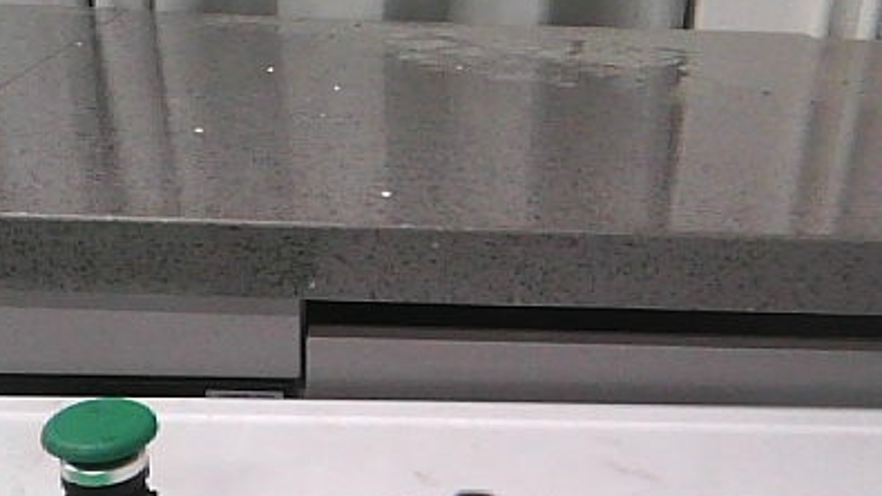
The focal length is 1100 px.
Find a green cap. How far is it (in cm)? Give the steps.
Position in the image: (106, 432)
Edge pixels: (43, 432), (155, 432)
Size in pixels = 155 − 43 = 112 px
True size ≈ 3.8 cm
Distance from the camera = focal length × true size / size in pixels = 1100 × 3.8 / 112 = 37.3 cm
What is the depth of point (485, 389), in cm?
57.8
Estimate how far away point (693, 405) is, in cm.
58.1
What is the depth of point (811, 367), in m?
0.577
